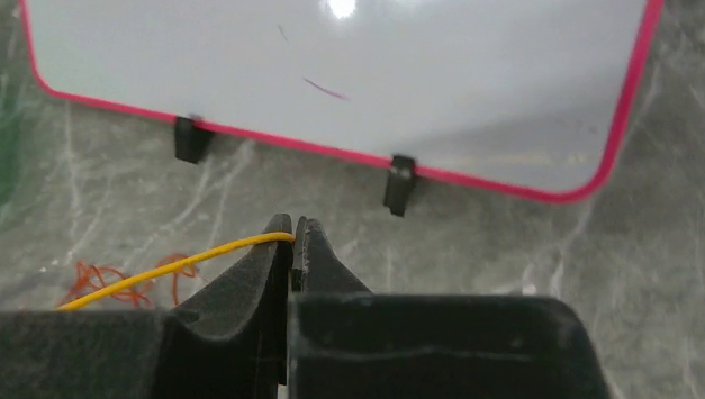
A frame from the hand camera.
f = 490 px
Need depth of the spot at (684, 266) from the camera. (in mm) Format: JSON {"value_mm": 280}
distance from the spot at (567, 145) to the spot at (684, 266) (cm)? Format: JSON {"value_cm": 10.3}
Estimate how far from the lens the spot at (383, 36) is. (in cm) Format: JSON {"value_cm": 25.9}
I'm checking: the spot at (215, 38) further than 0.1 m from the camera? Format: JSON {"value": true}
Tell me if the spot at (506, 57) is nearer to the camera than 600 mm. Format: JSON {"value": true}
